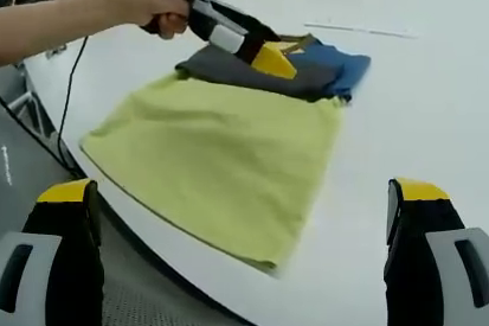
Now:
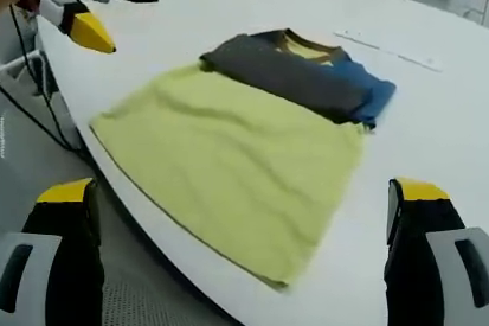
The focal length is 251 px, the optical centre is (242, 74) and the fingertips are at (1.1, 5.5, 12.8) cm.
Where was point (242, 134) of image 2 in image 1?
[220, 129]
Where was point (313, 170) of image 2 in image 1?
[291, 149]
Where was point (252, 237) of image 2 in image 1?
[235, 221]
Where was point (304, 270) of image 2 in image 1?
[292, 248]
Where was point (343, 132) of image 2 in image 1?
[319, 108]
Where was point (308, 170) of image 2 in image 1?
[286, 149]
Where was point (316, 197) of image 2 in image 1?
[297, 175]
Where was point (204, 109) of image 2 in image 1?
[183, 112]
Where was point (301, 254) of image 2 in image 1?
[287, 231]
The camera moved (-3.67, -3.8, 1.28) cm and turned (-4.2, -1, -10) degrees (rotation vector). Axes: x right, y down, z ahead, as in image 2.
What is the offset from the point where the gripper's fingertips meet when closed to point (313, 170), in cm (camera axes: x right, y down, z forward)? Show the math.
In image 1: (291, 149)
Lens distortion: too large to triangulate
Estimated depth ≈ 27.8 cm
Right of the camera ≈ 8.5 cm
Down from the camera ≈ 11.6 cm
From the fingertips = (right, down, depth) − fingertips = (8.5, 11.6, 27.8) − (1.1, 5.5, 12.8) = (7.4, 6.1, 15.0) cm
Between the fingers? no
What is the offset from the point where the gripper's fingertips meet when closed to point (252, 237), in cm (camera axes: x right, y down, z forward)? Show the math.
In image 1: (235, 221)
Lens distortion: too large to triangulate
Estimated depth ≈ 21.1 cm
Right of the camera ≈ 1.0 cm
Down from the camera ≈ 16.3 cm
From the fingertips = (right, down, depth) − fingertips = (1.0, 16.3, 21.1) − (1.1, 5.5, 12.8) = (-0.1, 10.8, 8.3) cm
Between the fingers? no
